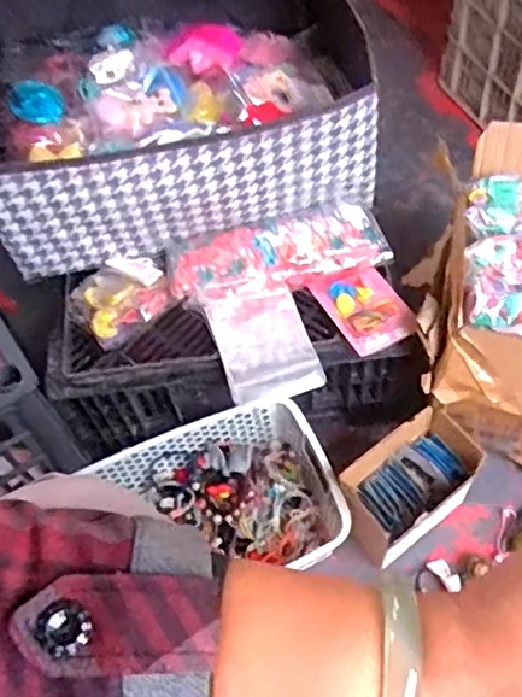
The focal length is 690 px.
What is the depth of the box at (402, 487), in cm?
74.9
